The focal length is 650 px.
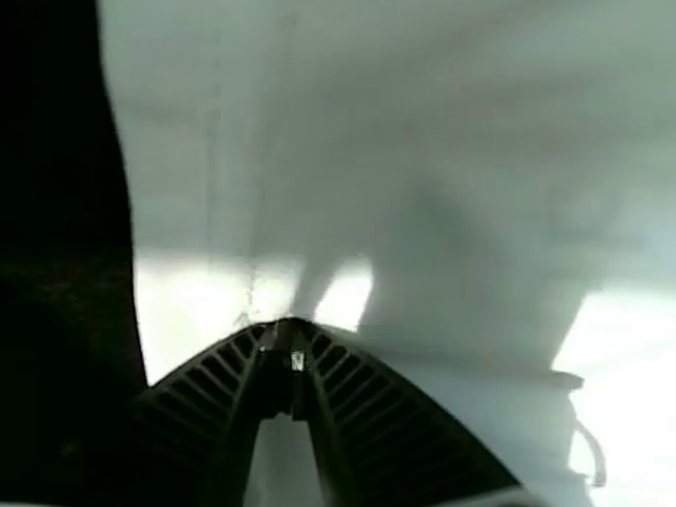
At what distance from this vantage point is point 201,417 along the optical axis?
0.319ft

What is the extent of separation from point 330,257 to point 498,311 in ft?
0.118

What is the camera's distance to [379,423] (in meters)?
0.096

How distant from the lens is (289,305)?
135 millimetres

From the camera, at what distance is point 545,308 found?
5.22 inches

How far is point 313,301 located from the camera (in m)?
0.135

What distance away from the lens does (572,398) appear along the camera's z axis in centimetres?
14.0

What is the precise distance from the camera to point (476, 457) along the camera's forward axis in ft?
0.292

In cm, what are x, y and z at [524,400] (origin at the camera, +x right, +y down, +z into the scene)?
(4.0, 3.1, 14.0)

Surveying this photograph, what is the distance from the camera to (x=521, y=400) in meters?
0.140

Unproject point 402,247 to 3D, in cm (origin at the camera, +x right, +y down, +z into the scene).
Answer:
(1.3, -0.1, 13.0)

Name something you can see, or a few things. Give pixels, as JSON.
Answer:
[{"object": "white shirt", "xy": [471, 175]}]

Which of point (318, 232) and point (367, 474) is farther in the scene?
point (318, 232)

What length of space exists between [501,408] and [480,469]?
56mm

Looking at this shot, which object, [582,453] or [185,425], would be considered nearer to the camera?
[185,425]
